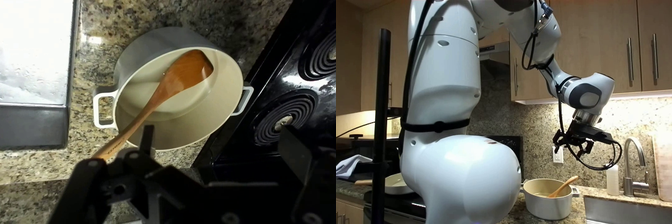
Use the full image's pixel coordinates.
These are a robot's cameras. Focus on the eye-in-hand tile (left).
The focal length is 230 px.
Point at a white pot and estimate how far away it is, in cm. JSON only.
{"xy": [221, 101], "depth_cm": 49.0}
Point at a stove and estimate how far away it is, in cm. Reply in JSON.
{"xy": [334, 101], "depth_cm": 67.8}
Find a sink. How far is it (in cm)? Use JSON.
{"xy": [20, 127], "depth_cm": 55.7}
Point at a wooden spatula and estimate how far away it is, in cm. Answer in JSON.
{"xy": [163, 92], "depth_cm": 44.4}
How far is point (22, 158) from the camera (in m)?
0.519
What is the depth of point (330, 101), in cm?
67.1
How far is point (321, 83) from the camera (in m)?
0.592
